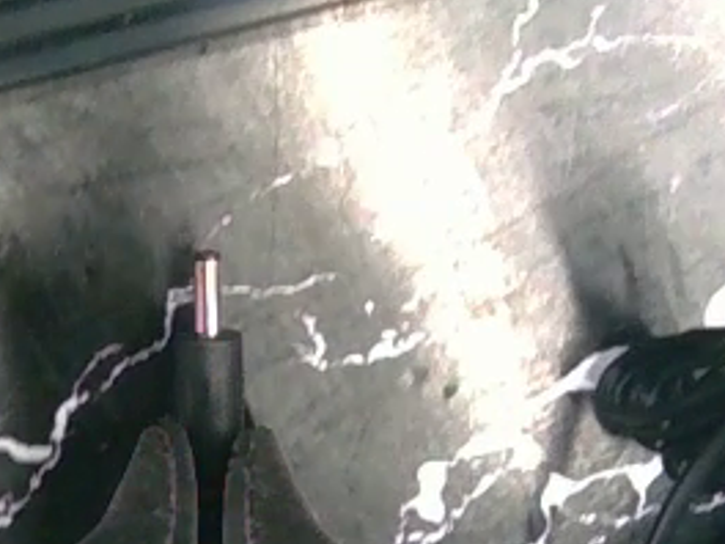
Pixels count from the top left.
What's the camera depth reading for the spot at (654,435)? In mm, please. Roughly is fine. From the lens, the spot at (654,435) is about 157mm away.
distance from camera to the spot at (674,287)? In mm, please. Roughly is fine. From the look of it, the spot at (674,287) is 161mm from the camera.
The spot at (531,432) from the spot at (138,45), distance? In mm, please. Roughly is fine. Measured point to point, the spot at (531,432) and the spot at (138,45) are 71mm apart.
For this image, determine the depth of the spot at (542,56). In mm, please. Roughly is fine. The distance between the camera and the spot at (542,56) comes out to 153mm.
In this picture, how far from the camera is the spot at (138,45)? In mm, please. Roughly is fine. The camera is separated from the spot at (138,45) by 143mm.
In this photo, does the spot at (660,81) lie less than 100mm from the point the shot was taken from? no
